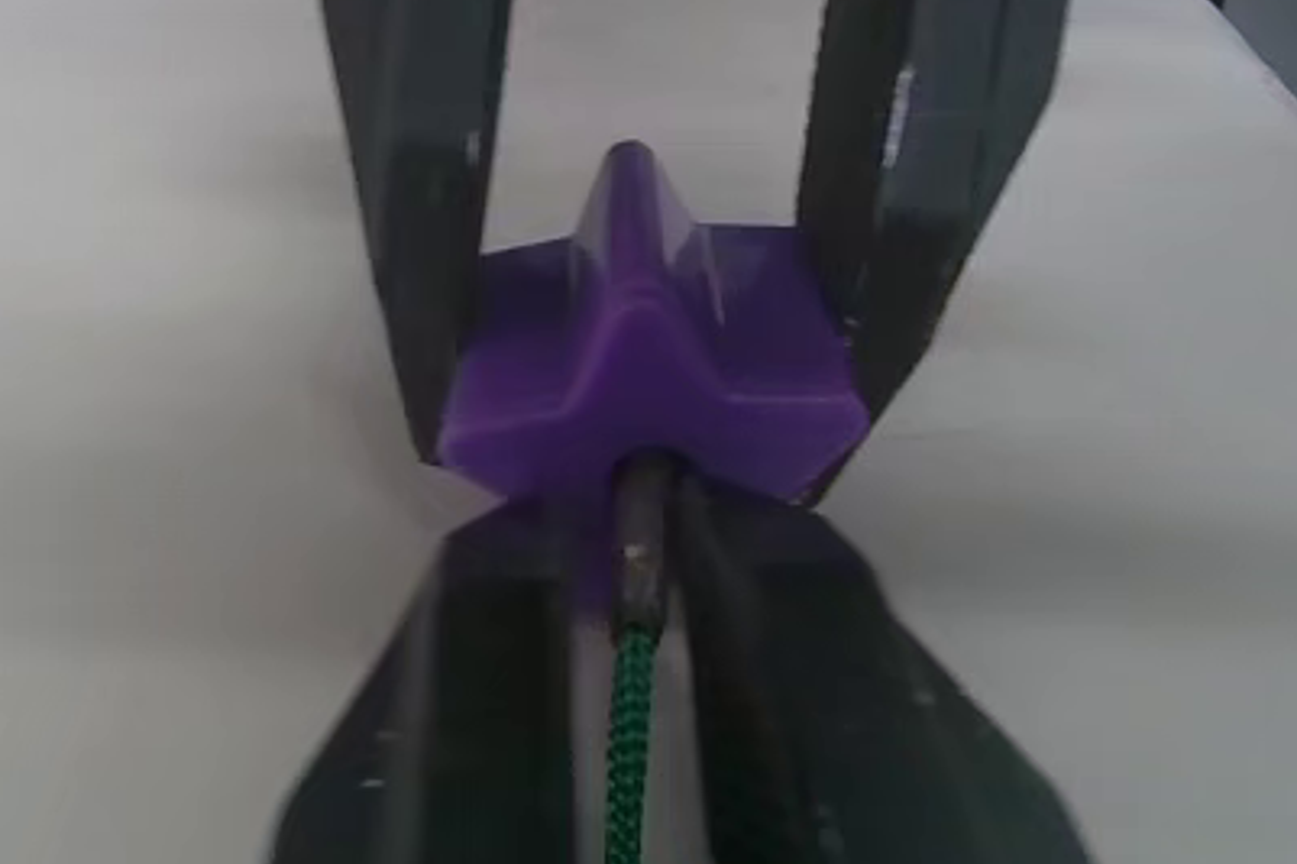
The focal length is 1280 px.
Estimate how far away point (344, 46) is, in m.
0.10
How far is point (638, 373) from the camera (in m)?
0.10
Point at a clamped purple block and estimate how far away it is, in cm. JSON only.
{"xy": [654, 331], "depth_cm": 9.5}
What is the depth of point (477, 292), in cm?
10.7
